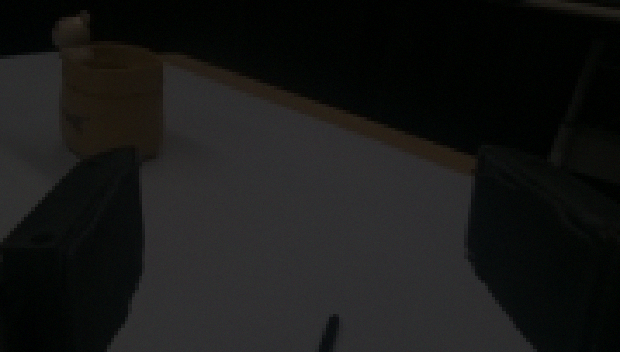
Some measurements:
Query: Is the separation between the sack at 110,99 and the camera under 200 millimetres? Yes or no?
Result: No
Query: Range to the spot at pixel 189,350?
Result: The range from the camera to the spot at pixel 189,350 is 228 millimetres.
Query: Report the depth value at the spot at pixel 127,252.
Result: As far as I can tell, the spot at pixel 127,252 is 87 millimetres from the camera.
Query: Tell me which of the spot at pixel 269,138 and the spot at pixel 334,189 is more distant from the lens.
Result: When the spot at pixel 269,138 and the spot at pixel 334,189 are compared by camera distance, the farther is the spot at pixel 269,138.
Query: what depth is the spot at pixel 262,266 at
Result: The camera is separated from the spot at pixel 262,266 by 292 millimetres.
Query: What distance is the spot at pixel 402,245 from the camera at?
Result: The camera sees the spot at pixel 402,245 at a depth of 334 millimetres.
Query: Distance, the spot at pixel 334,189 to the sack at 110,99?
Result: The actual distance between the spot at pixel 334,189 and the sack at 110,99 is close to 177 millimetres.
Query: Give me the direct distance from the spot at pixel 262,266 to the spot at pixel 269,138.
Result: The spot at pixel 262,266 and the spot at pixel 269,138 are 192 millimetres apart.
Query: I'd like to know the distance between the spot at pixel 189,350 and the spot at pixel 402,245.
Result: The estimated distance from the spot at pixel 402,245 to the spot at pixel 189,350 is 158 millimetres.
